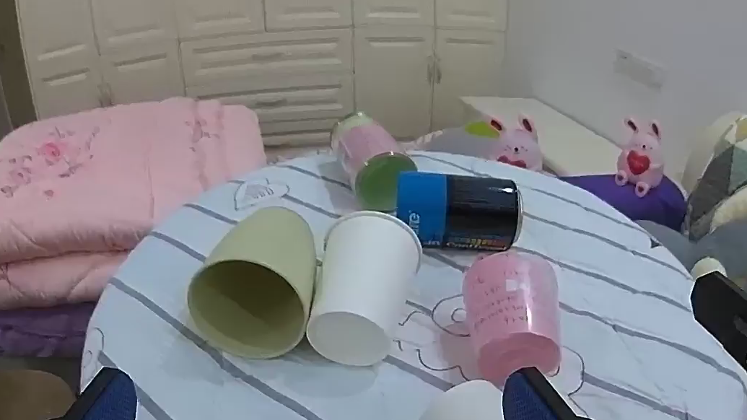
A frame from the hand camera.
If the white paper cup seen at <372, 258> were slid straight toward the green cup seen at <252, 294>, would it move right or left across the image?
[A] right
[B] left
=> [B]
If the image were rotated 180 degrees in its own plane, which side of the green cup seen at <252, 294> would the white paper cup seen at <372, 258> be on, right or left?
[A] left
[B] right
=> [A]
